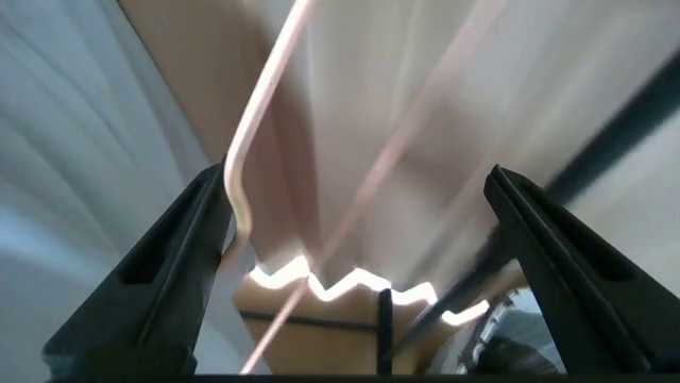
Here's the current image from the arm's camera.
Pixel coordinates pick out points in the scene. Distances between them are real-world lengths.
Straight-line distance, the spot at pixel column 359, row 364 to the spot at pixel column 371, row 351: 4.5 cm.
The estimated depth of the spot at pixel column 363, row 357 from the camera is 92.0 cm.
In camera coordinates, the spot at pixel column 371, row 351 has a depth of 92.7 cm.
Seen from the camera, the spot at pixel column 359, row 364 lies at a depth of 91.4 cm.
